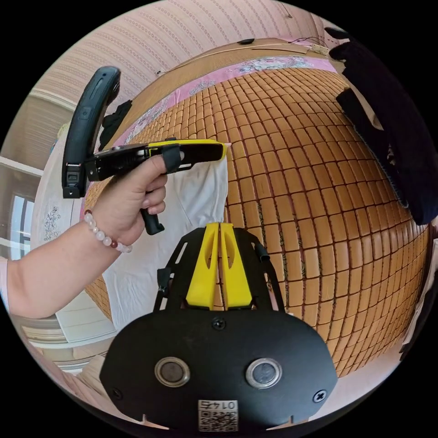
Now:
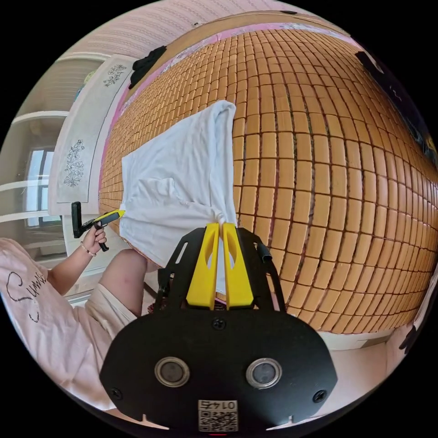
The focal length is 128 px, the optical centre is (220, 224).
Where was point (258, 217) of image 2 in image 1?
hidden
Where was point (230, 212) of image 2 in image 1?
hidden
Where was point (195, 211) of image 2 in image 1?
hidden
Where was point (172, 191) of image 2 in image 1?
hidden
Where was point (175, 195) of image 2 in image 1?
hidden
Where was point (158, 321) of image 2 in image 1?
on the gripper
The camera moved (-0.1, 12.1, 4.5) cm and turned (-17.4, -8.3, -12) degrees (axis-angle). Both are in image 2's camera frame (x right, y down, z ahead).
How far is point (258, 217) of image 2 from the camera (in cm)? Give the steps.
Match in image 1: hidden, so can't triangulate
Depth: about 14.7 cm
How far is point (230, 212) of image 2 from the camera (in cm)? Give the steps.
Match in image 1: hidden, so can't triangulate
Depth: about 16.0 cm
